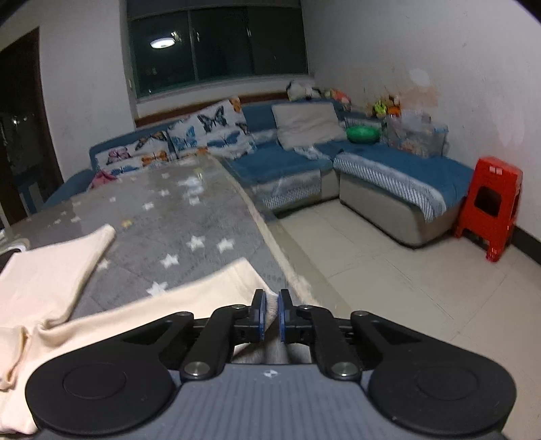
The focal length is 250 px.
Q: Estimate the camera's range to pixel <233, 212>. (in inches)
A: 13.1 inches
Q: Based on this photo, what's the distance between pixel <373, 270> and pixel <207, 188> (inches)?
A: 38.7 inches
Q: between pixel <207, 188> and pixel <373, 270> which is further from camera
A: pixel <373, 270>
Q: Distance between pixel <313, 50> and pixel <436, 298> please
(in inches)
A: 114.9 inches
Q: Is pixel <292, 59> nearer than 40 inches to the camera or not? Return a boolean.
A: false
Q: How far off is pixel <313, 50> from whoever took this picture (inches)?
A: 94.8 inches
